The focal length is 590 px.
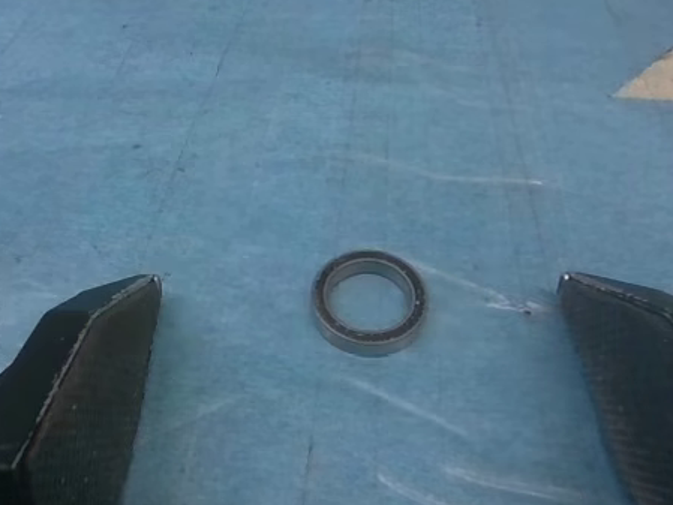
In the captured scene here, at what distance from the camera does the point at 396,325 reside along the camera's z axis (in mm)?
108

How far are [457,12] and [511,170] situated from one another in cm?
8.1

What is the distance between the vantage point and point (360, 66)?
0.174m

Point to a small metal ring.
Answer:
[367,303]

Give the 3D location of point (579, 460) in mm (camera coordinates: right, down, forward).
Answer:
(37, 32, 94)

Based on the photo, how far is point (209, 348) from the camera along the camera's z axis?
108 mm

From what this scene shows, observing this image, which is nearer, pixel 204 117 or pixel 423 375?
pixel 423 375

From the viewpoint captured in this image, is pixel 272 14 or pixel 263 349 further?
pixel 272 14

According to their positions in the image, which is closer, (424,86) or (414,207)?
(414,207)

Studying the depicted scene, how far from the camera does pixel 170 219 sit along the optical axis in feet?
0.430

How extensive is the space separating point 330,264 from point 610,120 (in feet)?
0.297

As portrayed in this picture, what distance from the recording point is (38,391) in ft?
0.208

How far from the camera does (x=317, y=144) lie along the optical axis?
15.0 cm

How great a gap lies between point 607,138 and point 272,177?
85 mm

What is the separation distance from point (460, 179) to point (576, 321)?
5.1 cm

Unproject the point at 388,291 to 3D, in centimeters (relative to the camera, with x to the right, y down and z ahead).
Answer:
(1.0, 0.8, 11.8)

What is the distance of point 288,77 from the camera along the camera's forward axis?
0.559 ft

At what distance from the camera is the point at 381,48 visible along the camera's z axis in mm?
181
